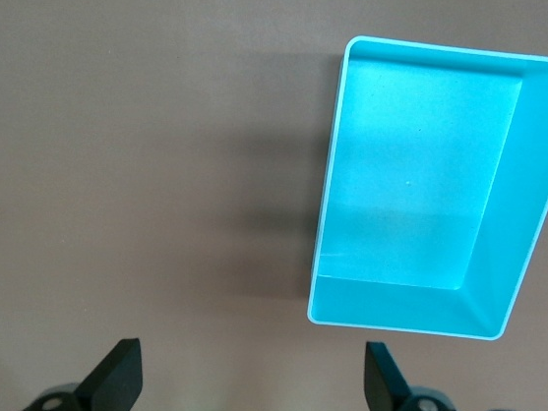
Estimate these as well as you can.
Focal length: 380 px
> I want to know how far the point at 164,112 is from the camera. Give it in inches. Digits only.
19.1
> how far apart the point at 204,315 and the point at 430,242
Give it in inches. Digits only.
13.6
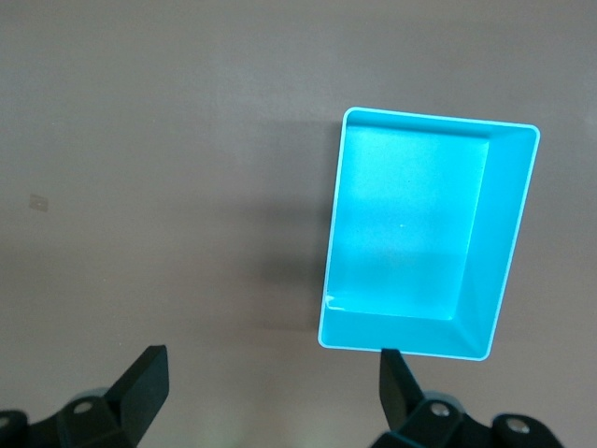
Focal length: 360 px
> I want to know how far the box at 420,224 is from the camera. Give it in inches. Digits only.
22.1
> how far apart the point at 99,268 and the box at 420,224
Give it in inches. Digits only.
20.5
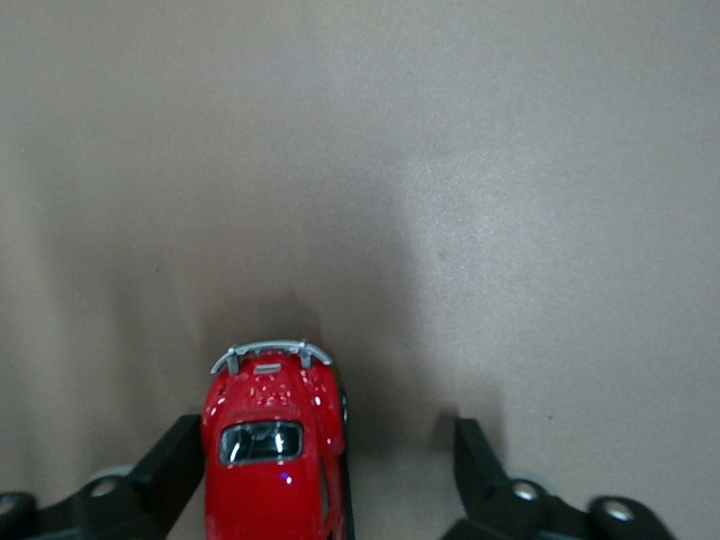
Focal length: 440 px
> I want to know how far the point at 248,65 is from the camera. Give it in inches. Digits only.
5.8
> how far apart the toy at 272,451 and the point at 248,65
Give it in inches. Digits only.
4.9
